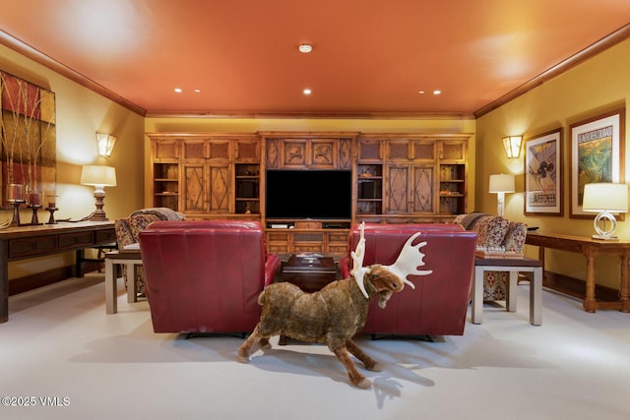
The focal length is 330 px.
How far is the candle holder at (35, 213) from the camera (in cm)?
358.6
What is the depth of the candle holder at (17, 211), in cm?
330.1
